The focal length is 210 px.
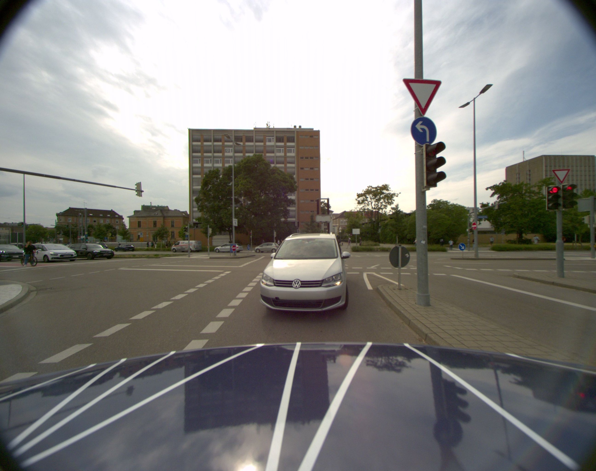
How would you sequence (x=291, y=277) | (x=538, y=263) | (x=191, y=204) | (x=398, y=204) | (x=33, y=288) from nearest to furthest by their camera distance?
(x=291, y=277), (x=33, y=288), (x=538, y=263), (x=398, y=204), (x=191, y=204)

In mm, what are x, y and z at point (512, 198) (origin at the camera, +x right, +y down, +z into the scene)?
(38191, -7006, 37415)

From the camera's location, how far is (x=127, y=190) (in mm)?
15486

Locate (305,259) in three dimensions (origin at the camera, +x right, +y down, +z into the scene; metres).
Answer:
(0.20, 0.63, 6.10)

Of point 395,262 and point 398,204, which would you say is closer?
point 395,262

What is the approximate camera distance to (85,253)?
72.8 feet

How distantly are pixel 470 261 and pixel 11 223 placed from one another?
77070 millimetres

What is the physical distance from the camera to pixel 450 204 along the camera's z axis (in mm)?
34770

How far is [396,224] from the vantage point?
29760 millimetres

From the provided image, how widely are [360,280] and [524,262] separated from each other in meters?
14.5

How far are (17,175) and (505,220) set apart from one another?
5561 cm

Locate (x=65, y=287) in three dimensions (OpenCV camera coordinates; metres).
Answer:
(-9.12, 1.94, 8.17)

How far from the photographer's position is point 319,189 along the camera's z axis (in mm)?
70074

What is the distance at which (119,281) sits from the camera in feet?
30.2

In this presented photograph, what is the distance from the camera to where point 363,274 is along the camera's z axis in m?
9.39

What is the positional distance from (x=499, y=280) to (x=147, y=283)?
45.6 feet

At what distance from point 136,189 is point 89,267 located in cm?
646

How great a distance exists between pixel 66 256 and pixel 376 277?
83.7 feet

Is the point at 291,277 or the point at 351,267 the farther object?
the point at 351,267

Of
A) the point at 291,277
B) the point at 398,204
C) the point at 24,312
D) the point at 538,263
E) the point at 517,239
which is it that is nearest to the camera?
the point at 291,277

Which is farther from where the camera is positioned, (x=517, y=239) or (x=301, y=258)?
(x=517, y=239)

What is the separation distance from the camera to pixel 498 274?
9.26 metres

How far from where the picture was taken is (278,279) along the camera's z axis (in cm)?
411
